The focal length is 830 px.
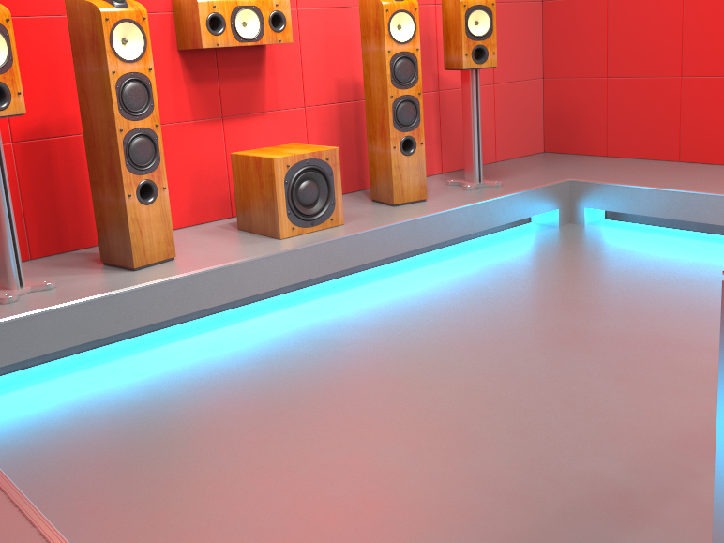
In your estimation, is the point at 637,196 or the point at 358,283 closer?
the point at 358,283

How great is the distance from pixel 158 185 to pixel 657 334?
1960mm

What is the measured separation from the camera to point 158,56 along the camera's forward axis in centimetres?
376

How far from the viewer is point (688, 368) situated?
8.67ft

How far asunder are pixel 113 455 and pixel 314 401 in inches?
24.0

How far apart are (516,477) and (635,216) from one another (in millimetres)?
2859

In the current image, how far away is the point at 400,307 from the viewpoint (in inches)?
135

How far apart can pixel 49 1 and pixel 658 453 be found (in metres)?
2.88

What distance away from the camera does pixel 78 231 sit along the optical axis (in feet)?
12.0

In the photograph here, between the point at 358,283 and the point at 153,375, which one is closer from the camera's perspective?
the point at 153,375

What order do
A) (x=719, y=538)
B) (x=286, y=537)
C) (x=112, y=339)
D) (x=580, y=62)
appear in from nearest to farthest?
(x=719, y=538) < (x=286, y=537) < (x=112, y=339) < (x=580, y=62)

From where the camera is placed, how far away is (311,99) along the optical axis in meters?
4.35

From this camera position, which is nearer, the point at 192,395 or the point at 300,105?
the point at 192,395

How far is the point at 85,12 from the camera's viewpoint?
305cm

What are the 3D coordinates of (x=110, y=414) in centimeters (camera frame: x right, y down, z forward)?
(-77, 44, 258)

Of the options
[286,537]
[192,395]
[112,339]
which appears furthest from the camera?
[112,339]

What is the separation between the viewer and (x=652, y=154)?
5063 millimetres

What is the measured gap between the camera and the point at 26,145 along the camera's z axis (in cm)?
345

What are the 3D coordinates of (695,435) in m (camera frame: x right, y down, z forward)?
(0.88, 0.43, 2.22)

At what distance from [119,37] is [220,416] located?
1506mm

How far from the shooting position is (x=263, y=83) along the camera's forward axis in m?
4.14

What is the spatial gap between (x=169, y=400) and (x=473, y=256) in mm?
1928

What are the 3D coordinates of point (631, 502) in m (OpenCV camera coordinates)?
(0.62, 0.53, 1.93)
